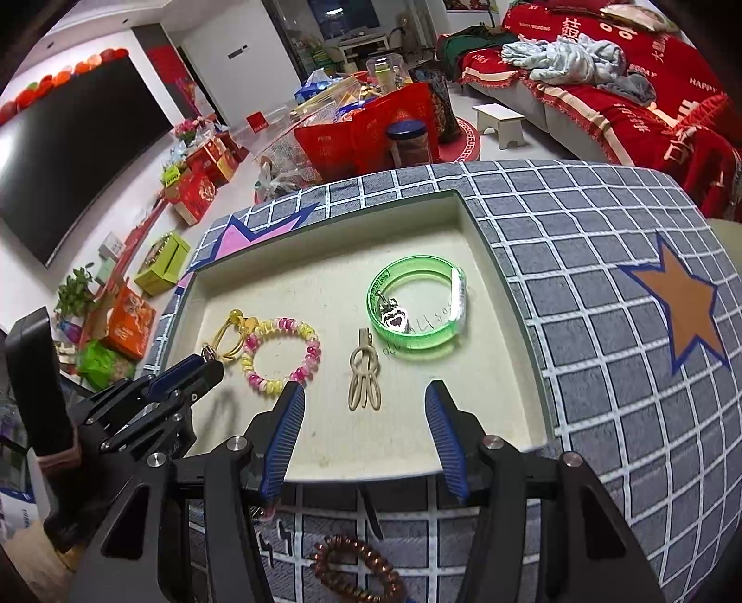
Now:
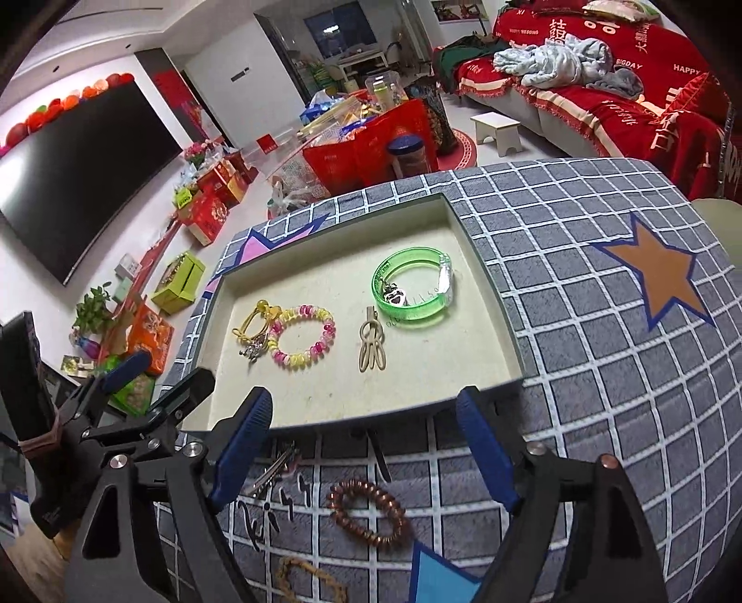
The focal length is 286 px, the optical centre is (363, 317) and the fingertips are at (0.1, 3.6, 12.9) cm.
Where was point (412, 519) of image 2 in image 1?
[405, 579]
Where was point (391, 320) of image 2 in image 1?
[388, 347]
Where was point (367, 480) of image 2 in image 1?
[356, 536]
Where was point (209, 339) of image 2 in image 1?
[178, 347]
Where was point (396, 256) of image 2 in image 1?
[397, 265]
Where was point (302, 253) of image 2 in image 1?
[288, 249]
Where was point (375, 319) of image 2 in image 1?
[370, 345]
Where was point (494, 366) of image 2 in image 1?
[510, 416]
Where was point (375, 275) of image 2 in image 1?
[371, 286]
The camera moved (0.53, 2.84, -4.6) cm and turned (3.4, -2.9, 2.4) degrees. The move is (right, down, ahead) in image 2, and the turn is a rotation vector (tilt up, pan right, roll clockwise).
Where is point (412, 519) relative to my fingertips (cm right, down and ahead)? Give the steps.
Same point in image 1: (405, 579)
Lens distortion: too large to triangulate
Depth: about 14.9 cm
Right of the camera: about 3.2 cm
Down from the camera: about 13.1 cm
Offset = (right, down, depth) - fingertips = (3.2, 13.1, 14.9) - (0.1, 3.6, 12.9) = (3.1, 9.5, 2.0) cm
Between the fingers? no
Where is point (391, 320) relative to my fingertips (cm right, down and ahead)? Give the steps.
Same point in image 1: (388, 347)
Lens distortion: small
Corrected for the turn = (388, 347) rotated by (-3.4, 2.9, -2.4) degrees = (405, 363)
Disparity in y = 363 - 320 = 43 px
Pixels from centre = 363 - 317 = 46 px
Depth = (focal length * move down - pixels from centre * move ahead) / disparity = (286 * 2.84 - 46 * (-4.6)) / 43 = (812.24 - (-211.6)) / 43 = 1023.84 / 43 = 23.8 cm
Right of the camera = (x - centre x) * depth / focal length = (391 - 363) * 23.8 / 286 = 2.3 cm
Down from the camera = (y - centre y) * depth / focal length = (320 - 317) * 23.8 / 286 = 0.2 cm
Offset = (right, down, depth) - fingertips = (2.3, 0.2, 23.8) - (0.1, 3.6, 12.9) = (2.2, -3.4, 10.9) cm
Between the fingers? no
